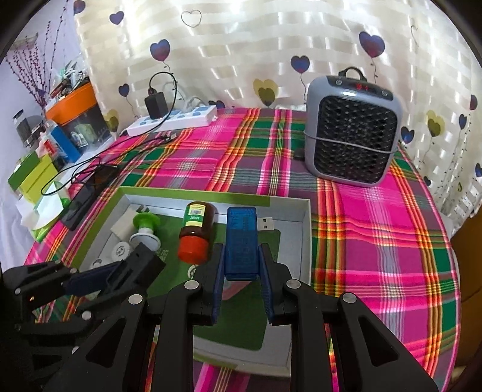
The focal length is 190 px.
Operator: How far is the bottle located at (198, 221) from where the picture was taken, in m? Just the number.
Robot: 0.16
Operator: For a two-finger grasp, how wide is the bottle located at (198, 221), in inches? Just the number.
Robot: 1
